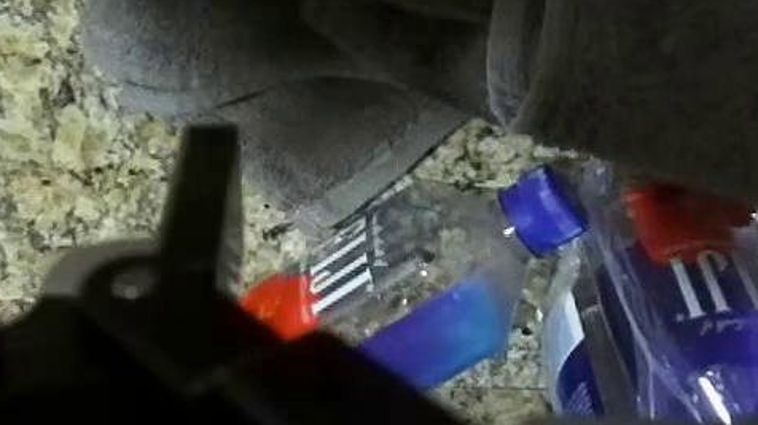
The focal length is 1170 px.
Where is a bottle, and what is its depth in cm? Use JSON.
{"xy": [406, 282], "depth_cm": 46.8}
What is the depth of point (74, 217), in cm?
48.5
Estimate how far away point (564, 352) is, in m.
0.47
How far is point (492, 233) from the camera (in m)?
0.46
